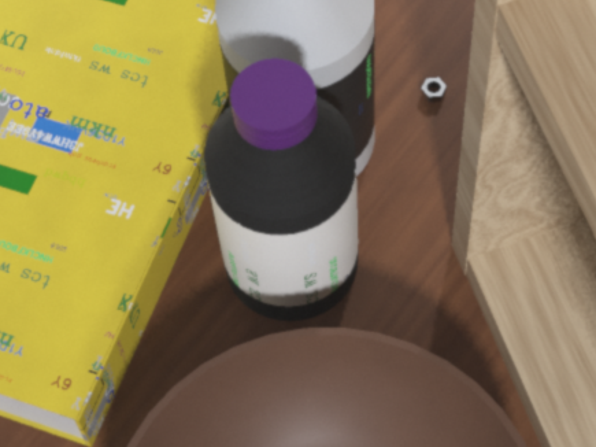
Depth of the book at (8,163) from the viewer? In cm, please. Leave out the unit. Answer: 62.5
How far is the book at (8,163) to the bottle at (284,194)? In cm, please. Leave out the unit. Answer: 15.0
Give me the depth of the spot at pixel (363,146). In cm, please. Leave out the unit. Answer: 63.5
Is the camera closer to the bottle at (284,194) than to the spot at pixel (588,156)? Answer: nope
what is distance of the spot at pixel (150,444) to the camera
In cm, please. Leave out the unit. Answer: 54.9
